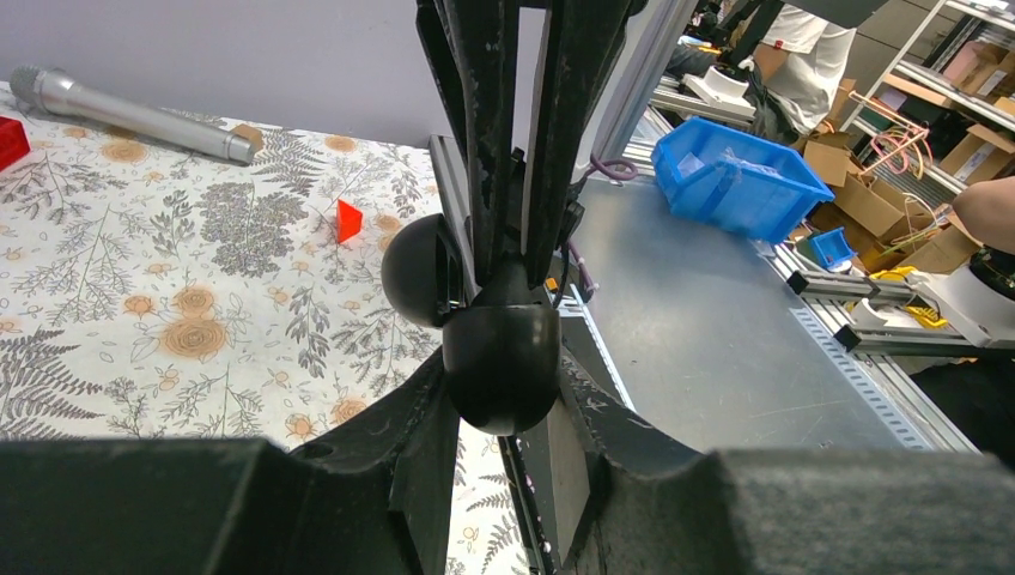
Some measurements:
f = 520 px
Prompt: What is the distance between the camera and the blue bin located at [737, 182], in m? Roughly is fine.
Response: 0.76 m

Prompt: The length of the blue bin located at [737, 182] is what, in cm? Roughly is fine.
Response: 26 cm

